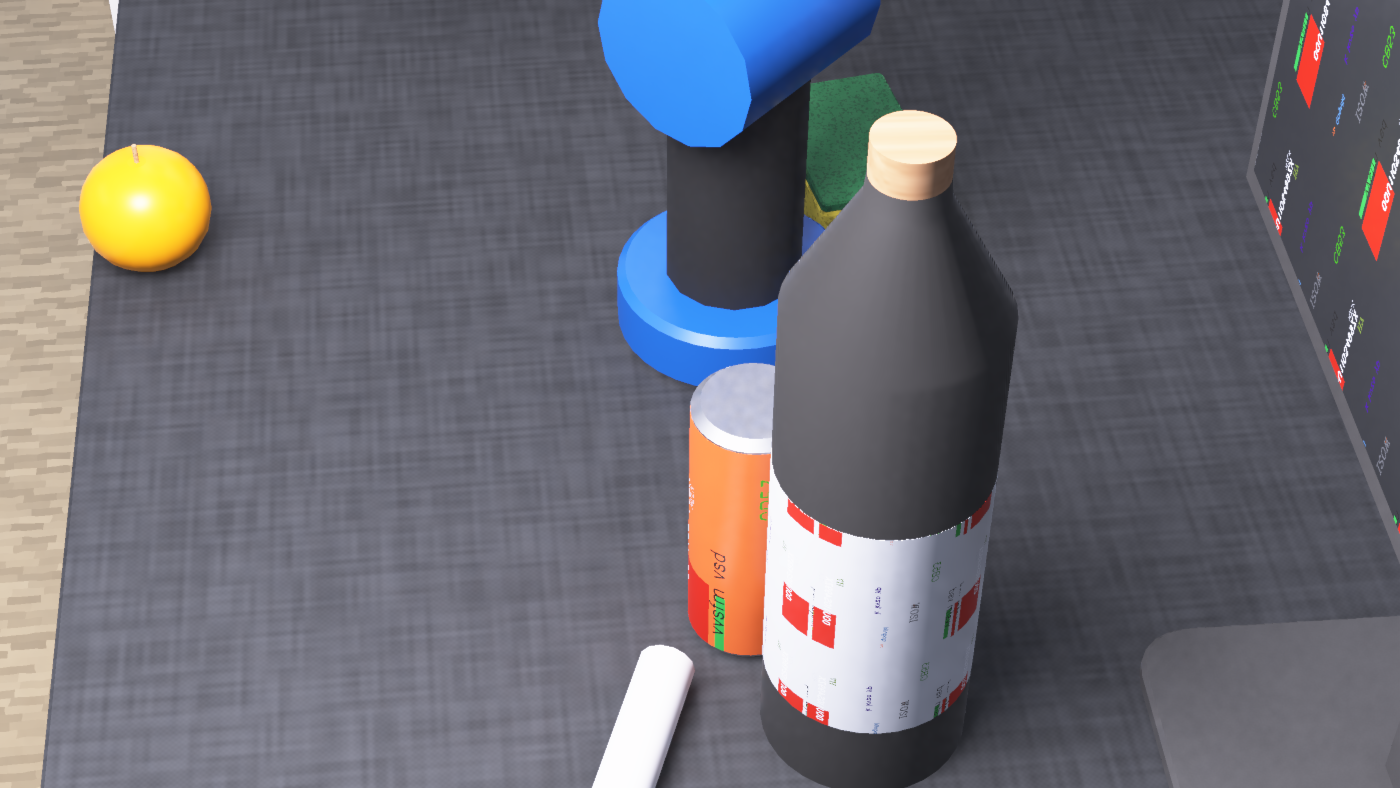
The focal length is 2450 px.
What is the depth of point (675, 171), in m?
1.152
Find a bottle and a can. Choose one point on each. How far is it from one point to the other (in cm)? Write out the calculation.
Bottle: at (883, 471), depth ≈ 89.0 cm
Can: at (730, 506), depth ≈ 100.7 cm
Difference across the image ≈ 5.7 cm
Depth difference = 100.7 - 89.0 = 11.7 cm
Distance = sqrt(difference across the image^2 + depth difference^2) = sqrt(5.7^2 + 11.7^2) = 13.0 cm
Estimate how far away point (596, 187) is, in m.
1.312
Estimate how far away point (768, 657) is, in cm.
101.0
